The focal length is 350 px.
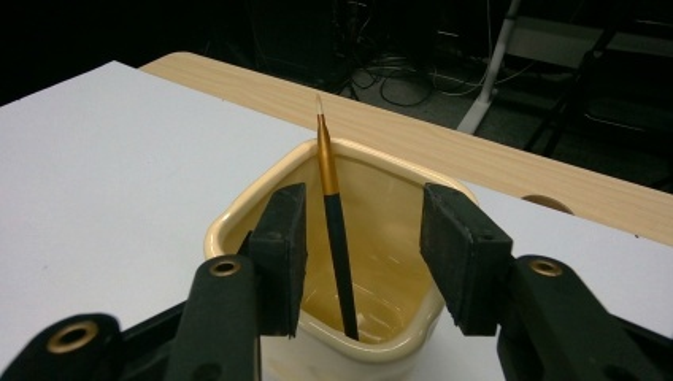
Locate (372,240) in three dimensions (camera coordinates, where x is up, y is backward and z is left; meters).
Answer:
(-0.027, -0.187, -0.020)

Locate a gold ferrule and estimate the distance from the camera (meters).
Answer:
[327, 167], 0.150 meters

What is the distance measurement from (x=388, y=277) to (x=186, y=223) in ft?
0.53

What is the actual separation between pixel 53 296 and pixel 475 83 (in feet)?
5.80

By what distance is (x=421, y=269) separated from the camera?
0.18 metres

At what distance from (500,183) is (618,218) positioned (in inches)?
3.78

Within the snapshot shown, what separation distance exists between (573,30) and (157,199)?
1.44m

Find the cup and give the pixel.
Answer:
[240, 227]

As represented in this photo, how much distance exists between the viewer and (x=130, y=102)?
15.27 inches

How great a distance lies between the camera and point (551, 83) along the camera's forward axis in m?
1.67

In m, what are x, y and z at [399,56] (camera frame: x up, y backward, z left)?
(0.702, -1.810, -0.333)

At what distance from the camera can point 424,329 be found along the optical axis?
9.7 cm

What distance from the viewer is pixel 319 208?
18.1 centimetres

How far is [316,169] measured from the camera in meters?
0.16

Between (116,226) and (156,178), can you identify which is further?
(156,178)

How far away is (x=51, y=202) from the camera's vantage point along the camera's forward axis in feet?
0.92

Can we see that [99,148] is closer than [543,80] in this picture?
Yes

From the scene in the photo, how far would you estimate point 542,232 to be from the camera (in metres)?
0.25

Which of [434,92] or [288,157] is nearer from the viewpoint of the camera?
[288,157]
